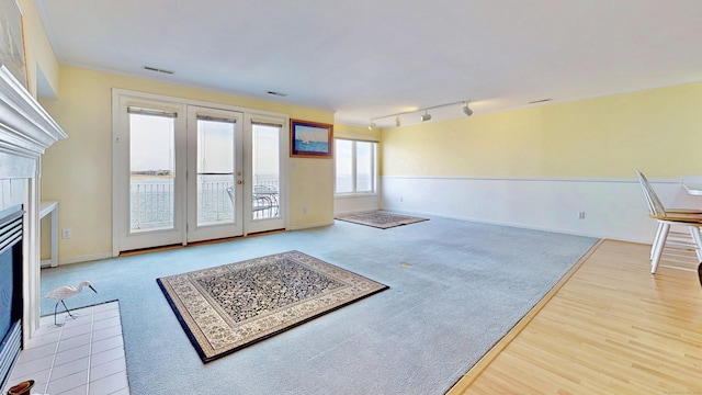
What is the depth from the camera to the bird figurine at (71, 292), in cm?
196.0
